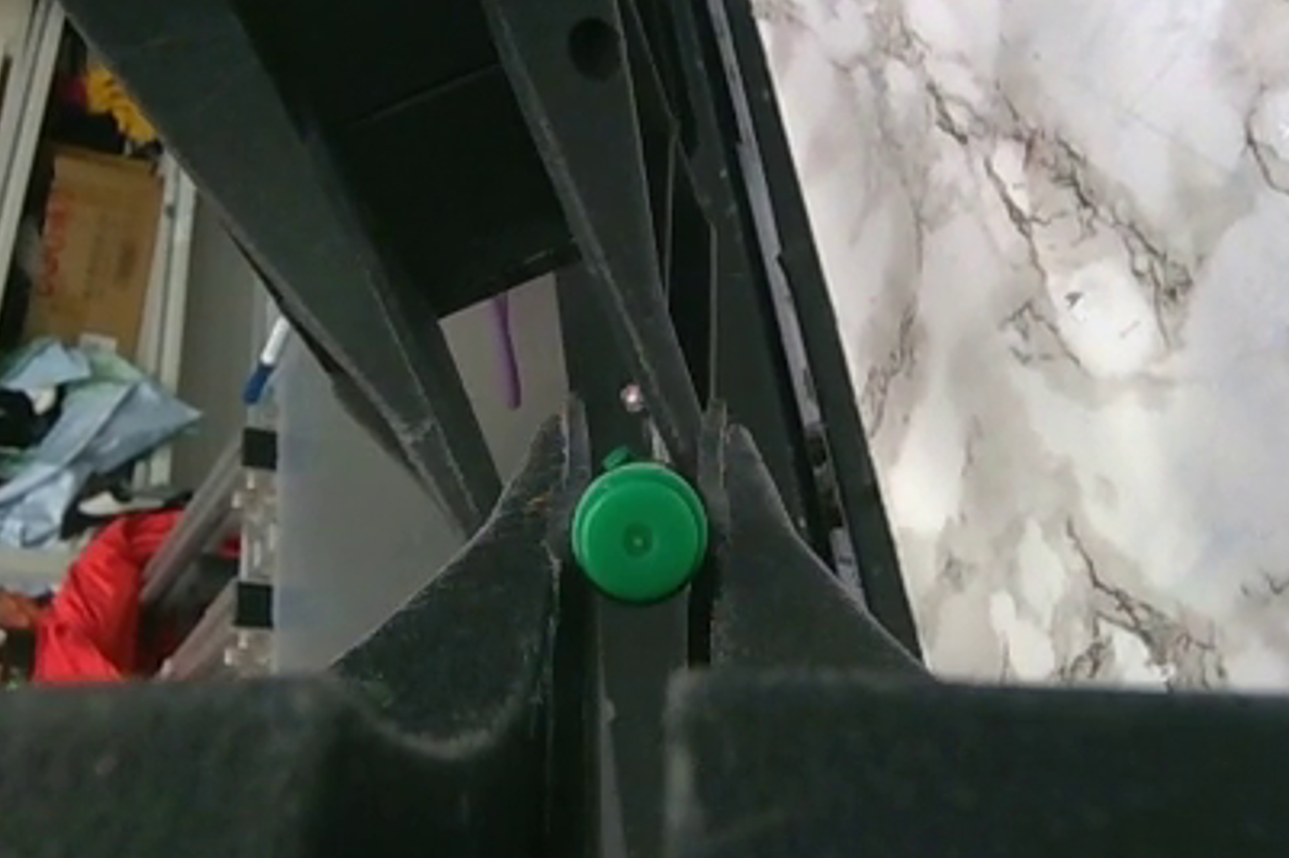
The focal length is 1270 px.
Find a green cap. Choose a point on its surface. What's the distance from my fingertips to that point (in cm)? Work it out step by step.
Where the fingertips would meet: pixel (660, 444), depth ≈ 14.9 cm
Green cap: pixel (644, 528), depth ≈ 10.2 cm
Forward = object depth − fingertip depth = 10.2 − 14.9 = -4.7 cm
Right of the fingertips ≈ 0.1 cm
Down from the fingertips ≈ 0.1 cm
Straight-line distance = √(forward² + right² + down²) = √((-4.7)² + 0.1² + 0.1²) = 4.7 cm
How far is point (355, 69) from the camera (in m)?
0.202
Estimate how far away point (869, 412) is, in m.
0.394
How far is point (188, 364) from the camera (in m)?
2.399
